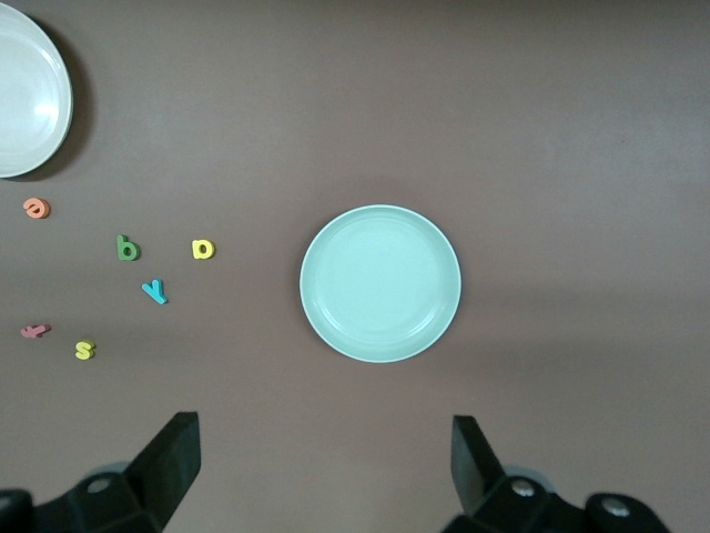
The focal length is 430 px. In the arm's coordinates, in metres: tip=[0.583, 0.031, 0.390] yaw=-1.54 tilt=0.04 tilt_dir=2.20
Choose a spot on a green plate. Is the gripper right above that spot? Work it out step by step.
Green plate: at (381, 274)
Where the gripper would land: (355, 273)
Gap right in the picture ≈ 0.032 m
Gap up in the picture ≈ -0.002 m
Picture right, in the arm's axes = (cos(yaw), sin(yaw)) = (cos(-1.54), sin(-1.54)) = (0.031, -1.000)
Picture up, in the arm's axes = (-sin(yaw), cos(yaw)) = (1.000, 0.031)
Move = gap right · picture right + gap up · picture up = 0.032 · (0.031, -1.000) + (-0.002) · (1.000, 0.031) = (-0.001, -0.032) m
Goal = tip + move = (0.583, 0.031) + (-0.001, -0.032) = (0.582, -0.001) m
Length of the move = √((-0.001)² + (-0.032)²) = 0.032 m
Lined up (within 0.02 m)? 0.032 ≥ 0.02, so no
